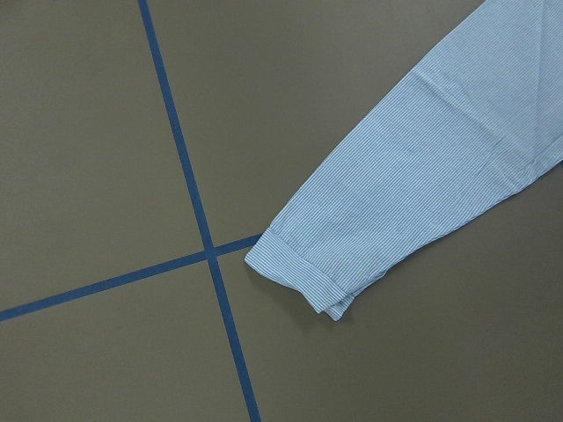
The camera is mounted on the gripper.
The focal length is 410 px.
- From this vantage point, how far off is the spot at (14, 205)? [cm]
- 44.1 cm
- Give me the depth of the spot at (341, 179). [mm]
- 445 mm
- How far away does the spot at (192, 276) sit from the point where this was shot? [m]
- 0.429 m
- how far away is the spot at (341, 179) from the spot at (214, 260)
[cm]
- 16.2 cm
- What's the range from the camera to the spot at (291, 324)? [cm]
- 42.1 cm
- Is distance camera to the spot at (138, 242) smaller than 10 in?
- no
